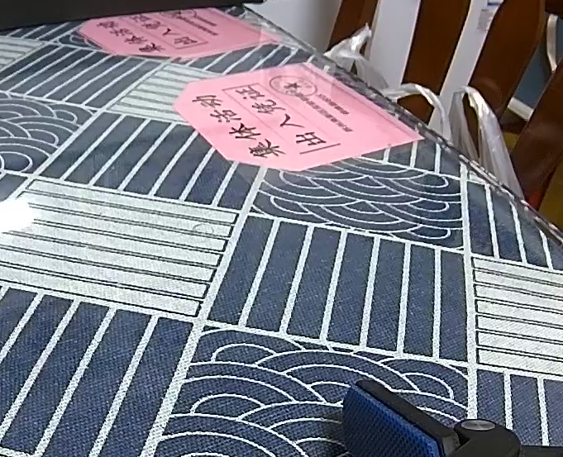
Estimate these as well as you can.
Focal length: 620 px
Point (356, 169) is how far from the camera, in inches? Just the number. 10.3
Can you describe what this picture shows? A table with a blue and white patterned covering has two pink paper cards with Chinese writing on it, with wooden chairs and white plastic bags behind, and a blue and black gripper finger at the bottom edge.
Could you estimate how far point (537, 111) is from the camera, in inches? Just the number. 20.5
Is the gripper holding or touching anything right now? No, the gripper doesn't appear to be holding anything.
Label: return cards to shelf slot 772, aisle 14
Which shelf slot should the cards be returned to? Shelf slot 772
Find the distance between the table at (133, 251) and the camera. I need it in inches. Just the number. 7.9
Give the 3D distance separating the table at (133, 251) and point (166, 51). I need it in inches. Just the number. 7.1
